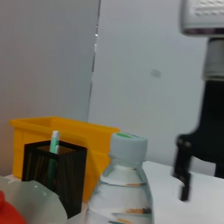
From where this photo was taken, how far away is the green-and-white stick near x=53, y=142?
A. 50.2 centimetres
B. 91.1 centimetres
A. 50.2 centimetres
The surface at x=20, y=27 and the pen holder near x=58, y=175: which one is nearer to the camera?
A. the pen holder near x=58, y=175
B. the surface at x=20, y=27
A. the pen holder near x=58, y=175
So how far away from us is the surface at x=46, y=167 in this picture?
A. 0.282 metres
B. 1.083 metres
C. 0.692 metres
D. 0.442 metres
D. 0.442 metres
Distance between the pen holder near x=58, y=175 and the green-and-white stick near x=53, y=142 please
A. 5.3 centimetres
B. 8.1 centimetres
B. 8.1 centimetres
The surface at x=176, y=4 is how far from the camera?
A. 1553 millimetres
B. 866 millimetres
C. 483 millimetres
B. 866 millimetres
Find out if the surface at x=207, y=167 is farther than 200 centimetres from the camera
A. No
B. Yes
A. No
